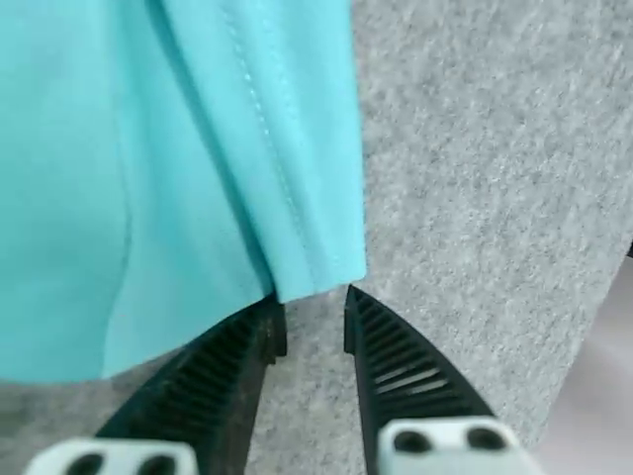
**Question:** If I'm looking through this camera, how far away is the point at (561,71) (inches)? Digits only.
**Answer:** 5.9

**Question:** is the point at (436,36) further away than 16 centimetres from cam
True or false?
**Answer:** false

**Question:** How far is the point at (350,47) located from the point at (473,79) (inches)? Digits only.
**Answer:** 1.8

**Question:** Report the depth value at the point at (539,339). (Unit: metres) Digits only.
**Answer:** 0.221

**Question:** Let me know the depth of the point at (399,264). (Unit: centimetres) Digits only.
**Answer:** 14.5

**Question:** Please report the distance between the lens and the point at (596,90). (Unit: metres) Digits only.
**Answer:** 0.165

